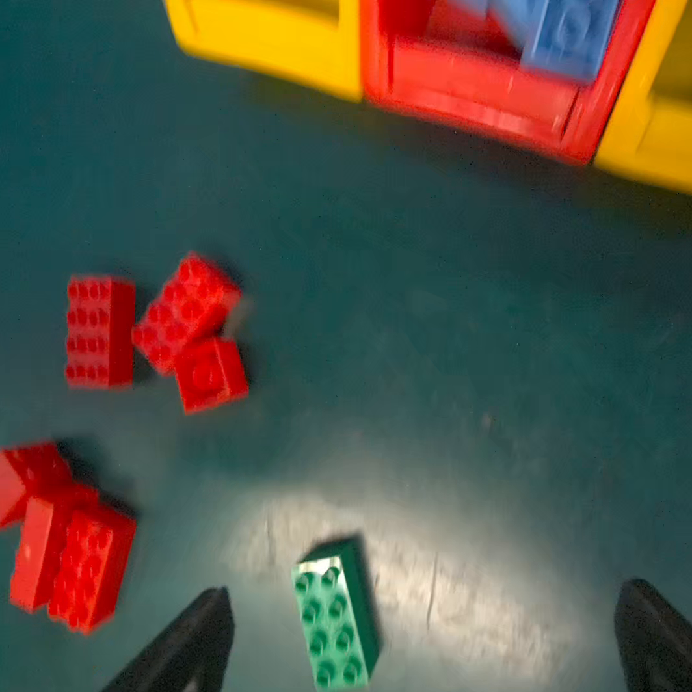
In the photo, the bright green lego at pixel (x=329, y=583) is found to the left of the gripper.
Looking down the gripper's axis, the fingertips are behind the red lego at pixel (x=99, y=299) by 8 in.
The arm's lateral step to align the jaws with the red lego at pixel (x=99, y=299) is 7 in left.
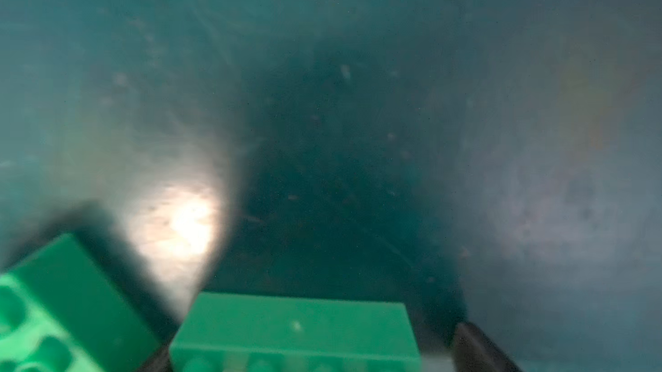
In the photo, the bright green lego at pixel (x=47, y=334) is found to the left of the gripper.
